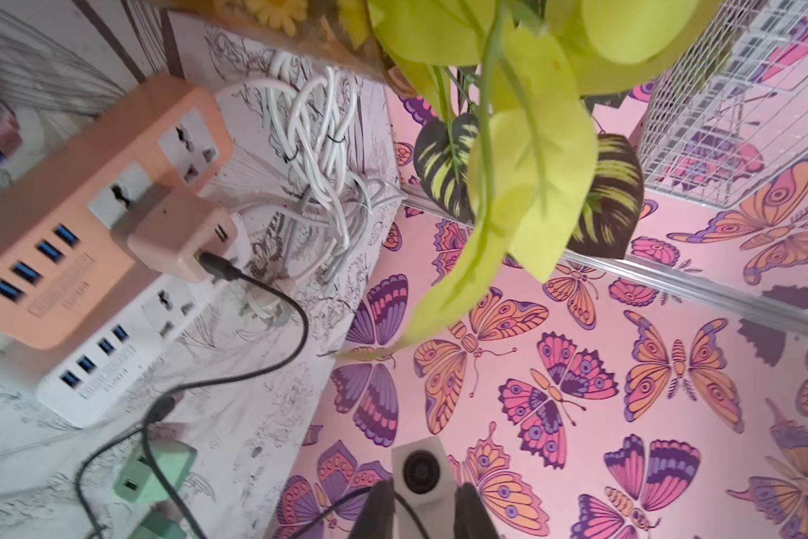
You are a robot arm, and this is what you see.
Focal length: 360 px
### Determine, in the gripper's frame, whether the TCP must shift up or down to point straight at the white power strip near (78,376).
It's down in the gripper's frame.

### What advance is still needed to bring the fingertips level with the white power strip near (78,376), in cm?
About 9.8 centimeters along the axis.

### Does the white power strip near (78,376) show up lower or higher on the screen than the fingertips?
The white power strip near (78,376) is higher in the photo.

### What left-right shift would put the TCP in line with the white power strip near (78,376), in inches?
7.6 inches to the left, approximately.

